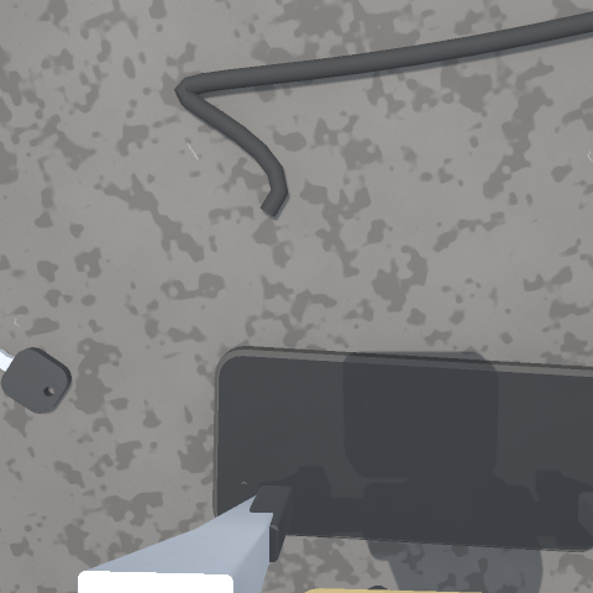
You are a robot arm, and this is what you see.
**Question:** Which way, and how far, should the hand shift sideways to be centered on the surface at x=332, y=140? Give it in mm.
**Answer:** 30 mm left.

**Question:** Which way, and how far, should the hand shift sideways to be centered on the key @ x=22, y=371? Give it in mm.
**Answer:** 147 mm left.

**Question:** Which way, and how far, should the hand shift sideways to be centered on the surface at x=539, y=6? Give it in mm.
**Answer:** 40 mm right.

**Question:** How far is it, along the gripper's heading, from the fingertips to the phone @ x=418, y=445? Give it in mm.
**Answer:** 54 mm.

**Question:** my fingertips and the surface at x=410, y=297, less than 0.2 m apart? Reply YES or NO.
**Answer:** YES.

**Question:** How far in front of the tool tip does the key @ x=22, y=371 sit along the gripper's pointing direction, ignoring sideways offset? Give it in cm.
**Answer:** 5.1 cm.

